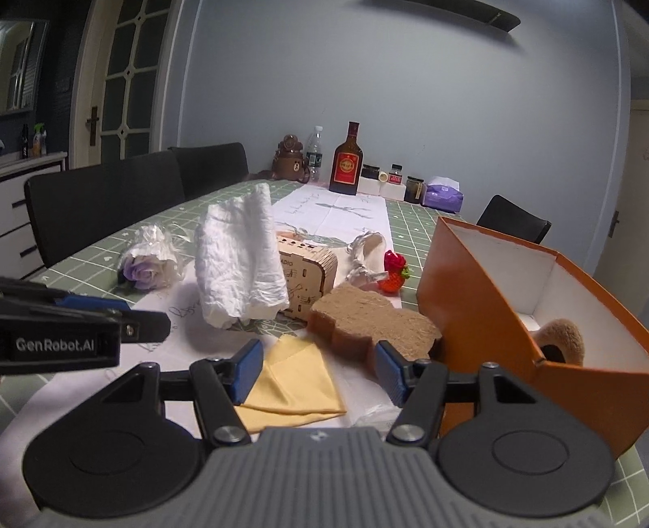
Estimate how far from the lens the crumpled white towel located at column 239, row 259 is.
Approx. 26.0 centimetres.
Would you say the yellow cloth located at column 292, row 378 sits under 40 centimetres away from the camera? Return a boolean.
True
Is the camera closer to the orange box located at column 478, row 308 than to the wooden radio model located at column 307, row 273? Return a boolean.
True
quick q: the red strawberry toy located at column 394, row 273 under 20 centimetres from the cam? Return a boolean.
False
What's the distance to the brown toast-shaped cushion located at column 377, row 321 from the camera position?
Approx. 26.4 centimetres.
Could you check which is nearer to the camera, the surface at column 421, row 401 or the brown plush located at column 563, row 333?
The surface at column 421, row 401.
